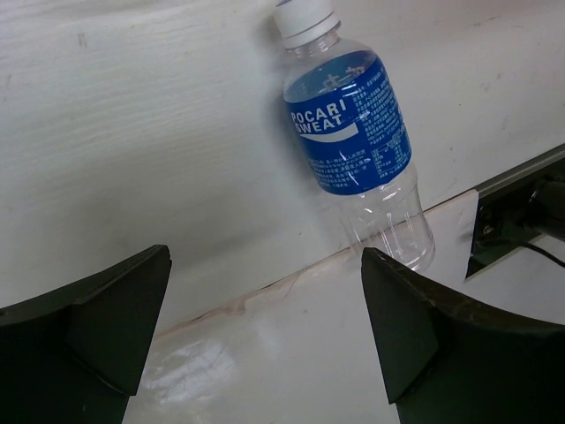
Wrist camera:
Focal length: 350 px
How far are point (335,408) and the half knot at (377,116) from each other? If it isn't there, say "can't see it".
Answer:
can't see it
Find a bottle and give the pixel. If it isn't there, say "can't see it".
Answer:
(357,150)
Do you have the slick blue printed label in sight?
Answer:
yes
Distance from point (282,193) to point (309,304)?
Answer:
11.7 cm
quick q: point (77,336) farther from cam than point (400,98)?
Answer:
no
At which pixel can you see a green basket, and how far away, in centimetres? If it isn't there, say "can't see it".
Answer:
can't see it
